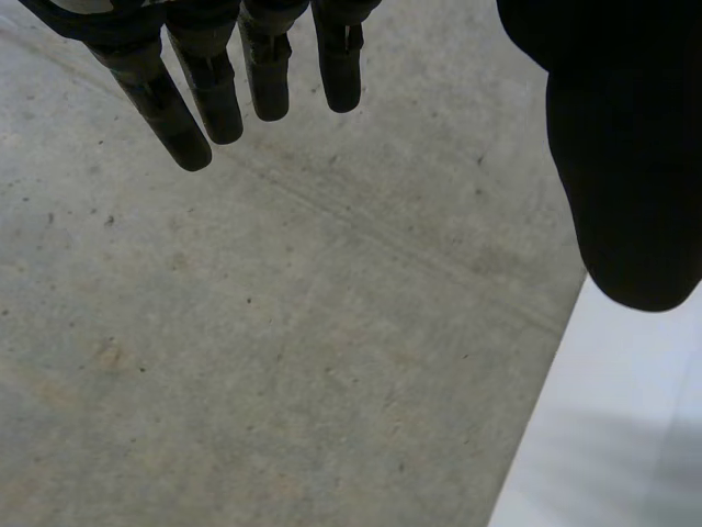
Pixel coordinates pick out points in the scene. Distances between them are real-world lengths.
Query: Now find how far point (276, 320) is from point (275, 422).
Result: approx 100 millimeters
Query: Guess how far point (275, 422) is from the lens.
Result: 420 millimeters.
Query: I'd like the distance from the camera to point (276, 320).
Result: 440 millimeters or so.
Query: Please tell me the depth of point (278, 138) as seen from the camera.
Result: Its depth is about 483 millimeters.
